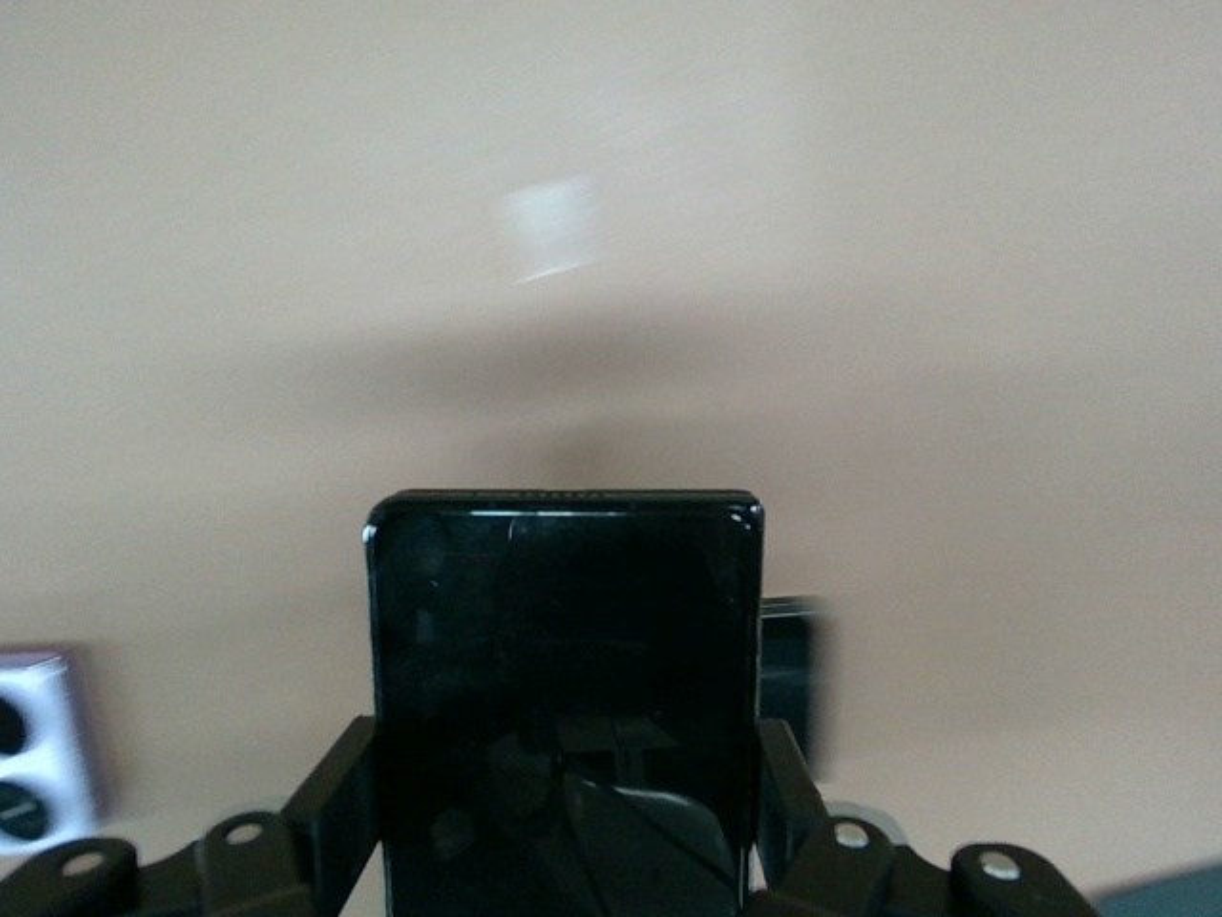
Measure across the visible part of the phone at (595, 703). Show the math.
Physical span ≈ 7.1 cm
Endpoints: (377, 703), (757, 703)
Span in pixels = 757 - 377 = 380 px
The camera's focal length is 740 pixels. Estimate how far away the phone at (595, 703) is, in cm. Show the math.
Depth = focal length × physical span / span in pixels = 740 × 7.1 / 380 = 13.8 cm
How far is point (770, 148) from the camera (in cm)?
25.6
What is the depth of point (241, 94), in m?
0.240
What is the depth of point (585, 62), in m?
0.244
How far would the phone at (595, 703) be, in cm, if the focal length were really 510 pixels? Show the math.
Depth = focal length × physical span / span in pixels = 510 × 7.1 / 380 = 9.5 cm
